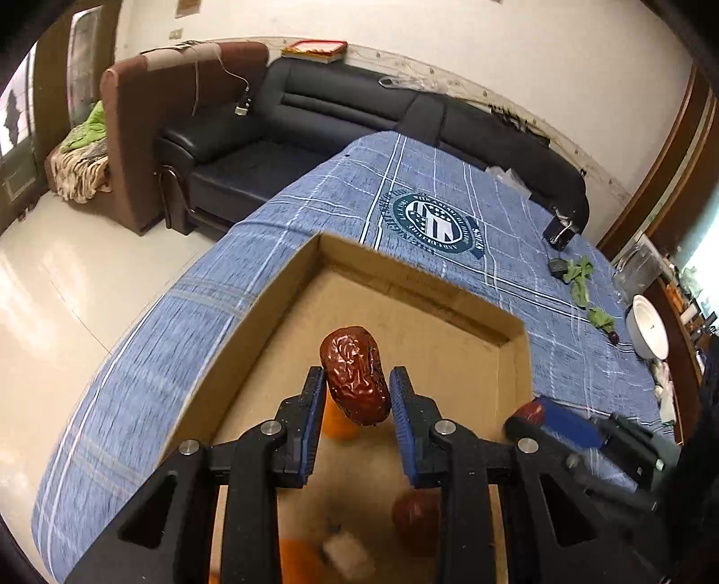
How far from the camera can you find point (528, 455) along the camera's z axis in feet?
0.199

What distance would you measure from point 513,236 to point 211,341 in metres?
0.443

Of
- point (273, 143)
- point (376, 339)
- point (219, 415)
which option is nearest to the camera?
point (219, 415)

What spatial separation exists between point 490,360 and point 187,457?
23.8 centimetres

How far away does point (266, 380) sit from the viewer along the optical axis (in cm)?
16.8

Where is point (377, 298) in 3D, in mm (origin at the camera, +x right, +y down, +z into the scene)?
(17, -3, 234)

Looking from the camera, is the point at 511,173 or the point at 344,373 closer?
the point at 344,373

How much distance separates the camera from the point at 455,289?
0.710ft

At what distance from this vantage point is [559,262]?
1.184ft

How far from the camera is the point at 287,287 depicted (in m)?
0.195

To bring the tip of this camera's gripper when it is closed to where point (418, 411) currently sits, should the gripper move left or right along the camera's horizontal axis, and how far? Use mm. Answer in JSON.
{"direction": "right", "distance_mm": 21}

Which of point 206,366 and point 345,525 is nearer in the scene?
point 345,525

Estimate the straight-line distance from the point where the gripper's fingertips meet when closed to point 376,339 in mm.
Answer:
80

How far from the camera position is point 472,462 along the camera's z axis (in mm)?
61

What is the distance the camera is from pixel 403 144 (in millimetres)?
489

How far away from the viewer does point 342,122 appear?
1075 mm

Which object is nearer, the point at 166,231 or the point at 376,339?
the point at 376,339

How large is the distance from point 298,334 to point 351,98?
49.60 inches

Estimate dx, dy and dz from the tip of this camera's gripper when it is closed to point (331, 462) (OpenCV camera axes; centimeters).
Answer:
(-1.5, 6.1, 1.4)

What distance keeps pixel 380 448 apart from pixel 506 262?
0.296m

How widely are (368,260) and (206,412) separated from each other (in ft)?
0.535

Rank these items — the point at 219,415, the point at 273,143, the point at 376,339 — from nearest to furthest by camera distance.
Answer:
the point at 219,415 < the point at 376,339 < the point at 273,143

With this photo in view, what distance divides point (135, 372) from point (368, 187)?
33.5cm

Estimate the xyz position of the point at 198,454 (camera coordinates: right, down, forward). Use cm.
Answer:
(-4.7, 4.5, 6.3)

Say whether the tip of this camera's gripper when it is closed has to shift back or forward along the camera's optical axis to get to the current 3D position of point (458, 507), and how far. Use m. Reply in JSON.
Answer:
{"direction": "back", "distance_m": 0.084}

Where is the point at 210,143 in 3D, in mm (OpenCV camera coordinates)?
(-620, -667, 902)

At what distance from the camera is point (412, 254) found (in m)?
0.285
